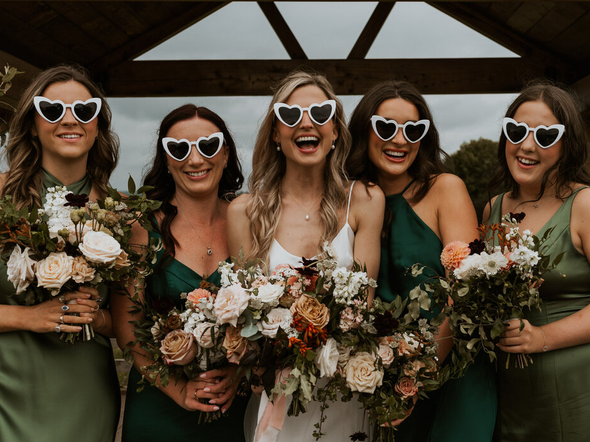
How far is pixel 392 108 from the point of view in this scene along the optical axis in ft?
9.74

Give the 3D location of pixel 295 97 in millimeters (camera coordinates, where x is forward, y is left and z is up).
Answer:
(2879, 0, 610)

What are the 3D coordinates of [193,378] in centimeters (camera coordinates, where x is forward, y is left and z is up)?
(256, 45, -69)

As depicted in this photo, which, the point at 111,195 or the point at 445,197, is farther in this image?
the point at 445,197

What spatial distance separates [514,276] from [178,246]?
5.09 feet

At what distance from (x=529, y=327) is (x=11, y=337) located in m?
2.24

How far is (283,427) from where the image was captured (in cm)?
272

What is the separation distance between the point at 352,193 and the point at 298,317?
3.04 feet

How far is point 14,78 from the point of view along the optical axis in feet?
17.9

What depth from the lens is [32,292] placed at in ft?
7.56

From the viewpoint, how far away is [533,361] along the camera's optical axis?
8.77ft

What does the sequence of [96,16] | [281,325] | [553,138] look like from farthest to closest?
[96,16]
[553,138]
[281,325]

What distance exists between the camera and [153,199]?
3.05 metres

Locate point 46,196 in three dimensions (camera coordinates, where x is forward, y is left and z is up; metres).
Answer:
(2.36, 1.01, 0.10)

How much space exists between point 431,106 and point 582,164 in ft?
2.71

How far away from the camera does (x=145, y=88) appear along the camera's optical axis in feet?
21.8

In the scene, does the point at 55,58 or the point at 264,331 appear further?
the point at 55,58

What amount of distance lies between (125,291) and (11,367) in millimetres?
566

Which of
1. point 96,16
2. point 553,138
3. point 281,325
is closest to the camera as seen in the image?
point 281,325

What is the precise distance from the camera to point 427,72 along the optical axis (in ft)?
22.0

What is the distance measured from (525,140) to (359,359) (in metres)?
1.30

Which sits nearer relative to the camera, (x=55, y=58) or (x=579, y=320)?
(x=579, y=320)

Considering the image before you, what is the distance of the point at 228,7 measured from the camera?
6.24 meters
